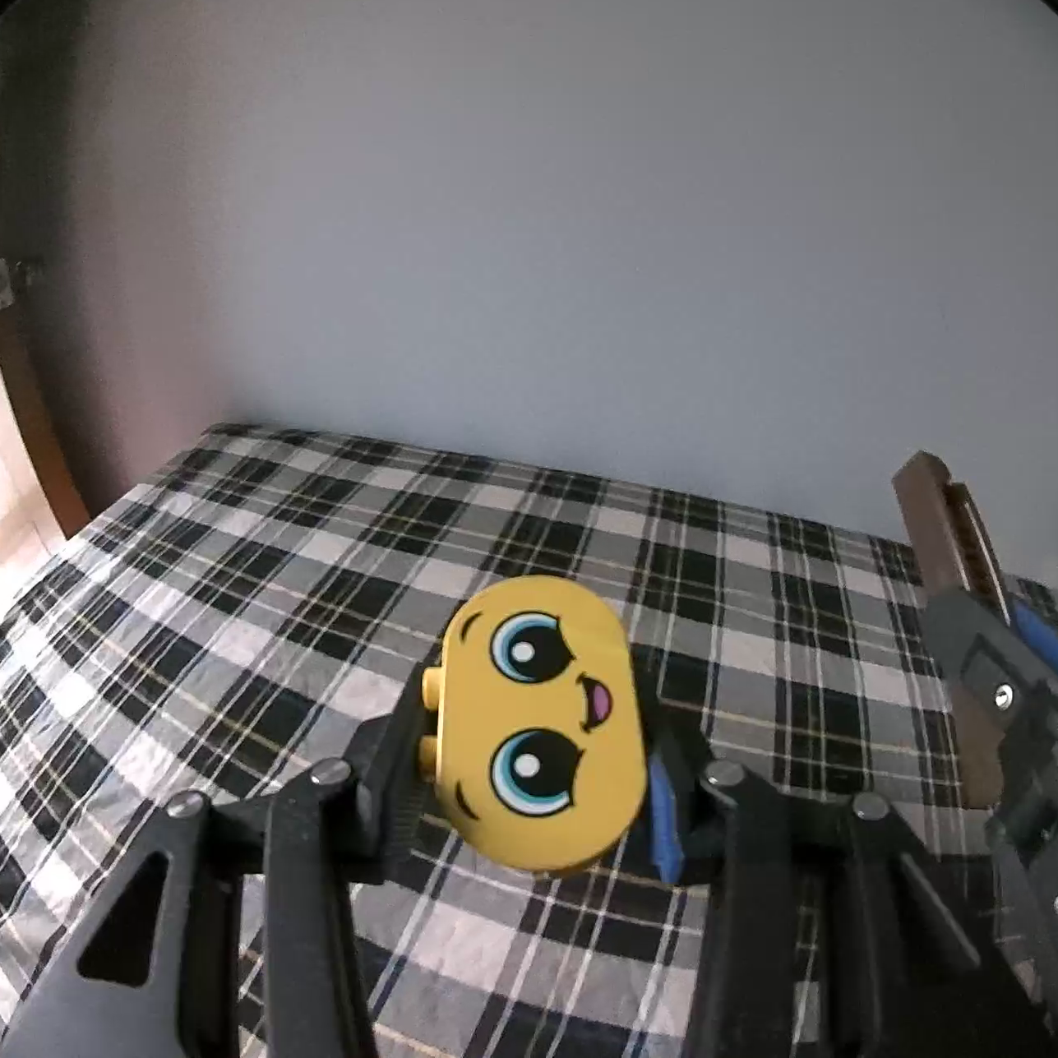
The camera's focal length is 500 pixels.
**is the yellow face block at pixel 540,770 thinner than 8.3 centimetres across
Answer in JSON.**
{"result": true}

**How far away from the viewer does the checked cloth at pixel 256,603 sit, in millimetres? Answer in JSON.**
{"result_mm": 210}

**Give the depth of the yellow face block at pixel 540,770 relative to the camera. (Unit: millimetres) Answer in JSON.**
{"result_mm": 83}

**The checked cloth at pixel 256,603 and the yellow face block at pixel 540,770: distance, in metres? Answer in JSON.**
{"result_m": 0.181}

